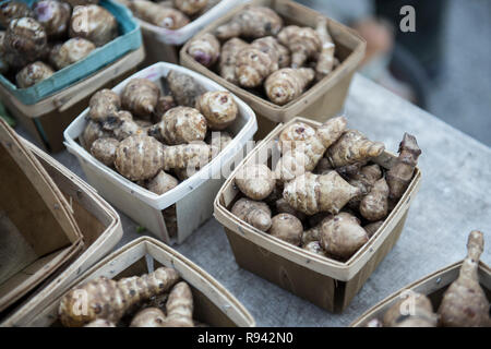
What is the distance between the camera and the pile of sunchokes near [324, 189]?
48.3 centimetres

What's the camera depth reading for the knobby root vegetable near [111, 297]?
44.3 centimetres

I need to know: is the white cardboard basket near [179, 195] over 20 centimetres from the camera? (Y/N)
Y

distance camera the spot at [201, 173]
51.4 centimetres

the spot at [477, 244] further from lens than the spot at [471, 154]
(Y/N)
N

What's the 3D distance the white cardboard basket near [179, 195] to the knobby root vegetable near [111, 297]?
9.8 centimetres

Checking: how far is the pile of sunchokes near [324, 189] from the spot at [120, 53]?
24.2 centimetres

